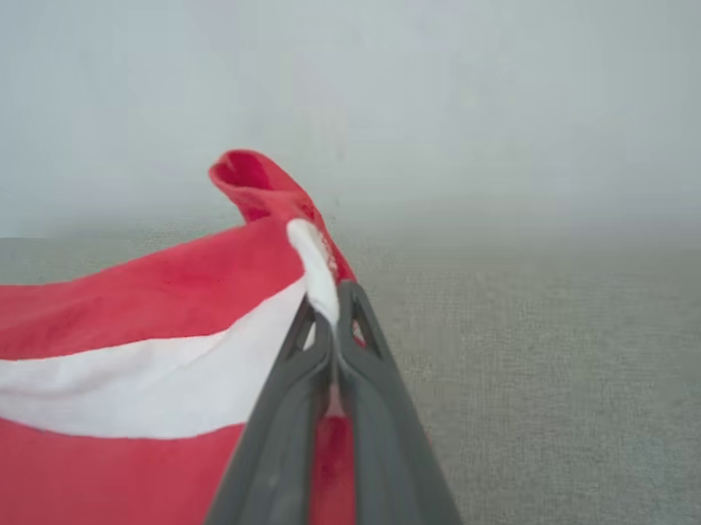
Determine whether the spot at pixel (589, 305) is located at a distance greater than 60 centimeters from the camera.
no
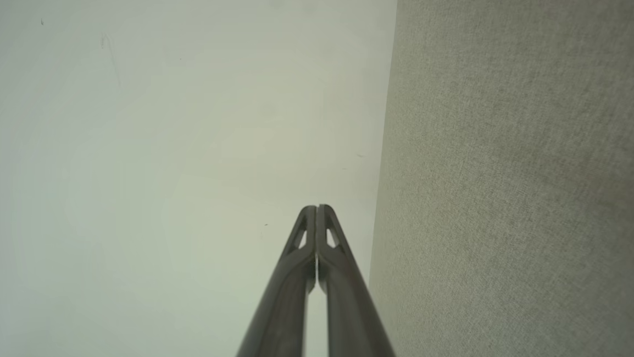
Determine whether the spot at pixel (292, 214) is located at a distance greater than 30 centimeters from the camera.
yes
